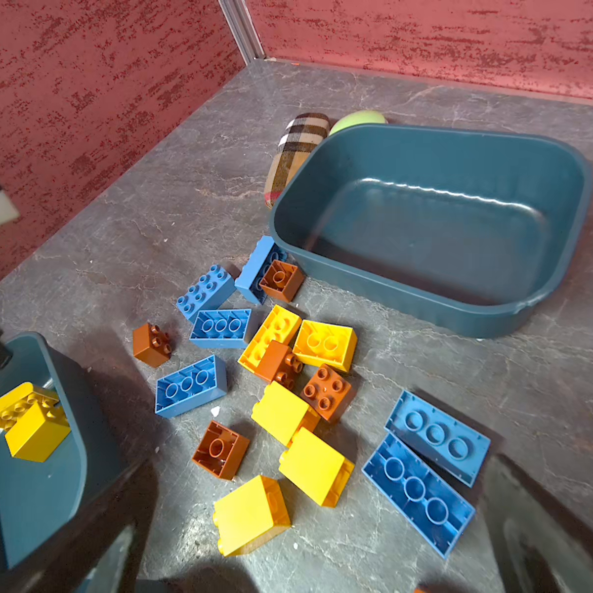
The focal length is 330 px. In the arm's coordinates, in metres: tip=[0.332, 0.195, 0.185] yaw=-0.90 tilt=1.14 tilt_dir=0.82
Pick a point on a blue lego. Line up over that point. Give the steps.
Blue lego: at (425, 499)
Where the gripper would land: (392, 523)
Error right in the image ≈ 0.024 m
Error up in the image ≈ 0.010 m
Image right, in the arm's axes = (cos(yaw), sin(yaw)) = (cos(-0.90), sin(-0.90)) = (0.622, -0.783)
Image up, in the arm's axes = (-sin(yaw), cos(yaw)) = (0.783, 0.622)
Move = error right * image right + error up * image up = 0.024 * (0.622, -0.783) + 0.010 * (0.783, 0.622) = (0.023, -0.013) m
New position = tip + move = (0.332, 0.195) + (0.023, -0.013) = (0.355, 0.182) m
Length of the move = sqrt(0.023^2 + (-0.013)^2) = 0.026 m
Lined up to begin with (within 0.02 m)? 0.026 >= 0.02, so no
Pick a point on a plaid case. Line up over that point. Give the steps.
Plaid case: at (309, 128)
Where the gripper would land: (392, 523)
Error right in the image ≈ -0.039 m
Error up in the image ≈ 0.403 m
Image right, in the arm's axes = (cos(yaw), sin(yaw)) = (cos(-0.90), sin(-0.90)) = (0.622, -0.783)
Image up, in the arm's axes = (-sin(yaw), cos(yaw)) = (0.783, 0.622)
Move = error right * image right + error up * image up = -0.039 * (0.622, -0.783) + 0.403 * (0.783, 0.622) = (0.291, 0.281) m
New position = tip + move = (0.332, 0.195) + (0.291, 0.281) = (0.623, 0.476) m
Length of the move = sqrt(0.291^2 + 0.281^2) = 0.405 m
Lined up to begin with (within 0.02 m)? 0.405 >= 0.02, so no
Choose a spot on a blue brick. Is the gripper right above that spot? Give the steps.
Blue brick: at (194, 386)
Where the gripper would land: (392, 523)
Error right in the image ≈ -0.163 m
Error up in the image ≈ 0.103 m
Image right, in the arm's axes = (cos(yaw), sin(yaw)) = (cos(-0.90), sin(-0.90)) = (0.622, -0.783)
Image up, in the arm's axes = (-sin(yaw), cos(yaw)) = (0.783, 0.622)
Move = error right * image right + error up * image up = -0.163 * (0.622, -0.783) + 0.103 * (0.783, 0.622) = (-0.021, 0.192) m
New position = tip + move = (0.332, 0.195) + (-0.021, 0.192) = (0.311, 0.387) m
Length of the move = sqrt((-0.021)^2 + 0.192^2) = 0.193 m
Lined up (within 0.02 m)? 0.193 >= 0.02, so no
